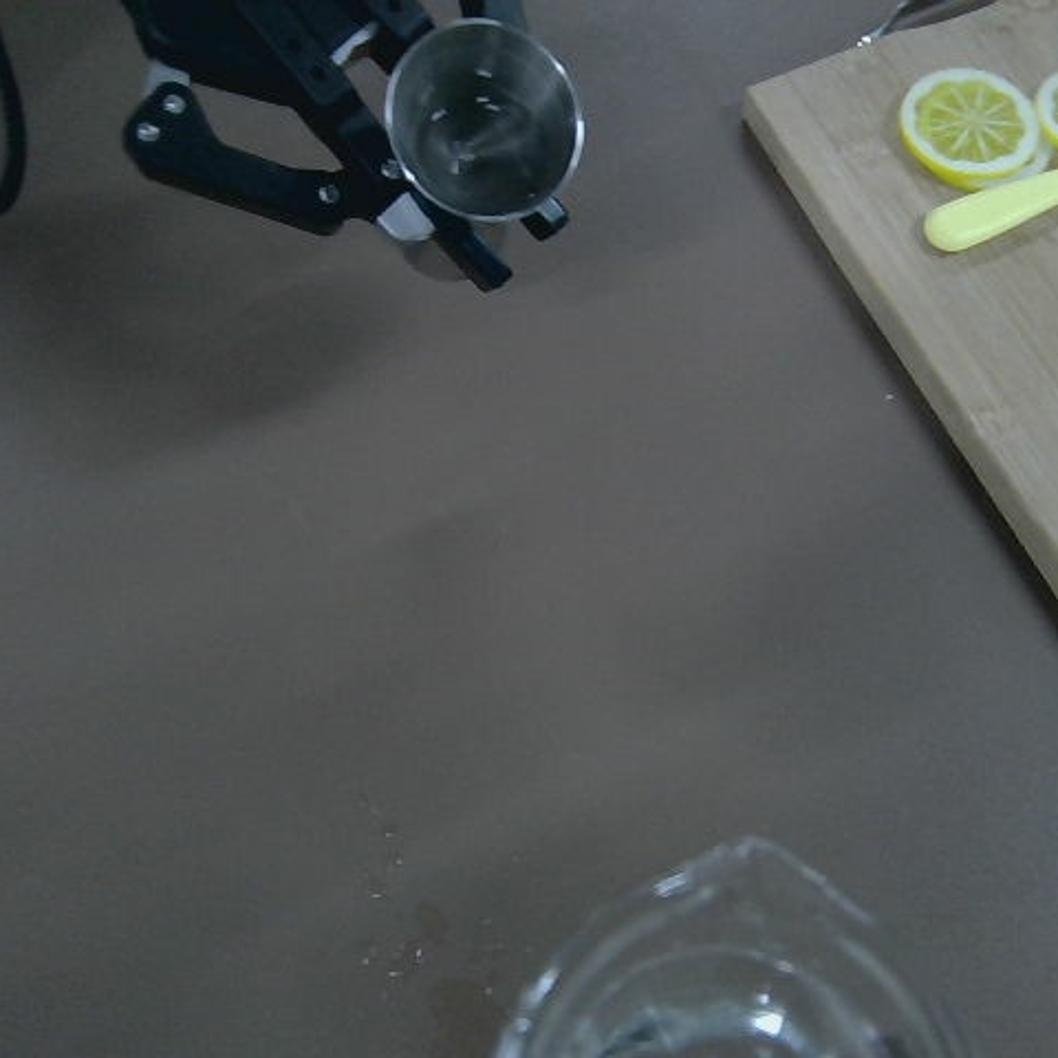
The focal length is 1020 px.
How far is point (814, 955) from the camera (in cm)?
33.8
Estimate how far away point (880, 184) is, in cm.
43.6
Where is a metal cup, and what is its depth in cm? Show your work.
Pixel: (486, 122)
Edges: (418, 185), (550, 53)
Size in pixels = sqrt((550 - 418)^2 + (185 - 53)^2) = 187 px
Real size: about 4.7 cm
Distance from the camera = focal length * real size / size in pixels = 1020 * 4.7 / 187 = 25.6 cm
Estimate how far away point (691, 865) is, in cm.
35.4
